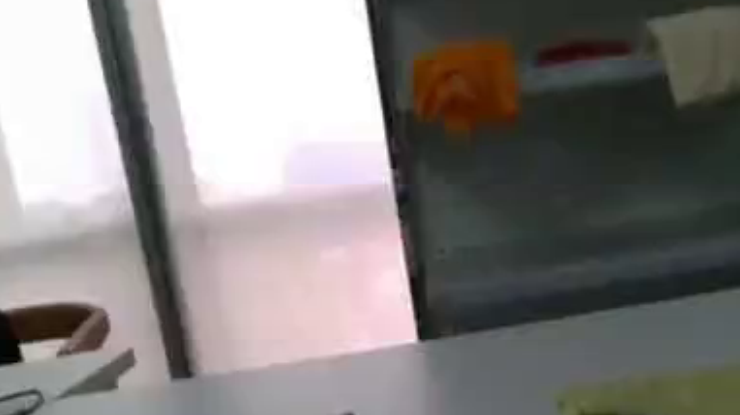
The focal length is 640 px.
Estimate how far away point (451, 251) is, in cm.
151.1
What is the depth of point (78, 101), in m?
1.668
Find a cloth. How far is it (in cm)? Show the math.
Pixel: (713, 49)
Edges: (704, 10), (721, 96)
Size in the image = sqrt((721 - 704)**2 + (96 - 10)**2) = 88 px
Actual size ~ 15.3 cm
Distance = focal length * actual size / size in the image = 640 * 15.3 / 88 = 111.3 cm
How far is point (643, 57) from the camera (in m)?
1.126
